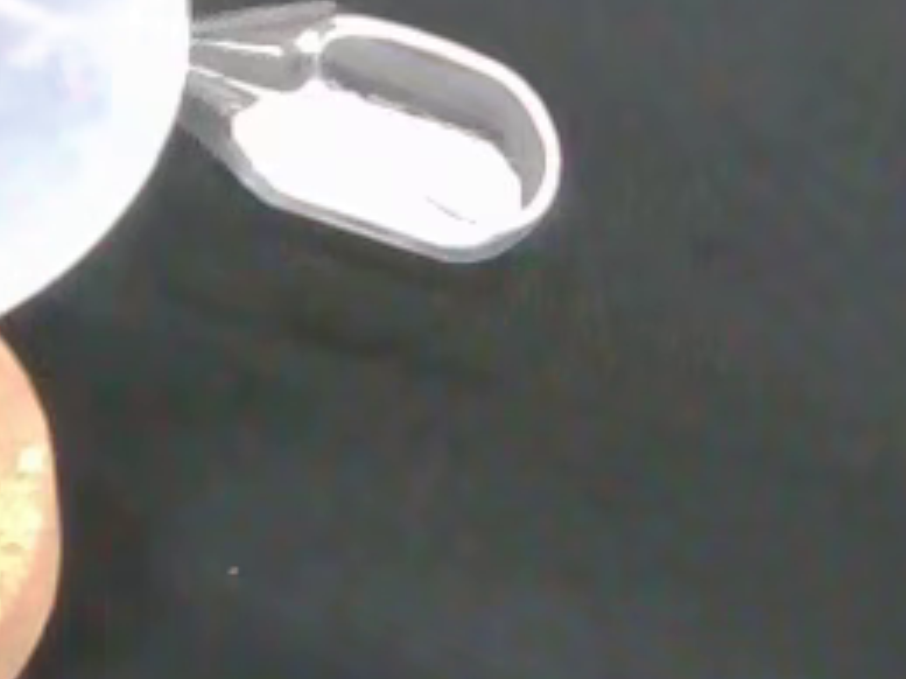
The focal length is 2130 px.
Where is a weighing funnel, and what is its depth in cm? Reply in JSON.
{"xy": [383, 134], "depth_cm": 37.9}
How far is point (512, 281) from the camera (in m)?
0.38
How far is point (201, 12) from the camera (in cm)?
38.3
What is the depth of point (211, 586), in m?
0.35
